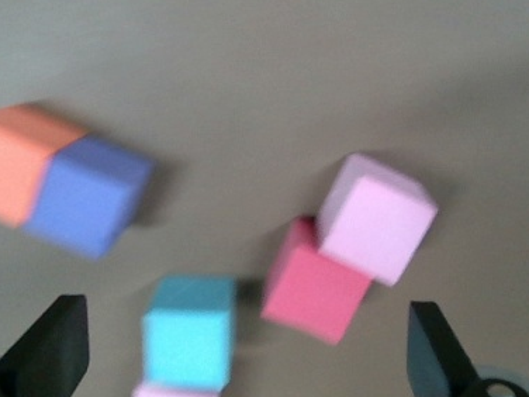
Teleop here, how wide is the light blue block at (189,318) so I can set the jaws? Measure in m. No need to be exact. 0.07 metres
